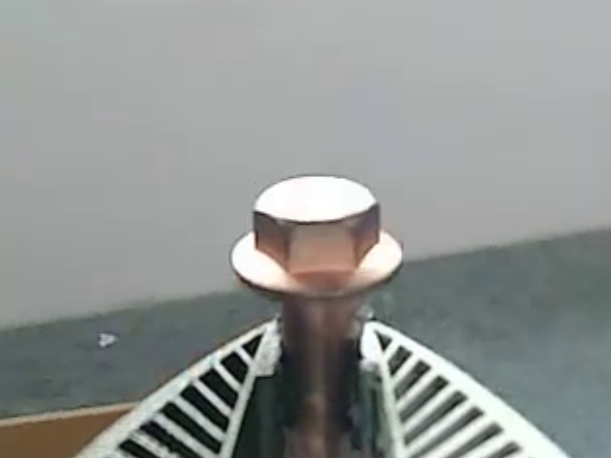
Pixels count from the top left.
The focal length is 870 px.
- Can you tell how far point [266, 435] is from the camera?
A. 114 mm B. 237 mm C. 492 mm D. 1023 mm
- A
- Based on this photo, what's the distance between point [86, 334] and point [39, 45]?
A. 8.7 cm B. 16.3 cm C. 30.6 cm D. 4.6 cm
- B
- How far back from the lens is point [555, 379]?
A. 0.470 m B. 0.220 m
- A
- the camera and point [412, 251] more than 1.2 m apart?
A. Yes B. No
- B
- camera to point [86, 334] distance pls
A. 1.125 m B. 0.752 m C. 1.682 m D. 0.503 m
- D
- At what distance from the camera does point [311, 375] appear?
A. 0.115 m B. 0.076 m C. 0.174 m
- A
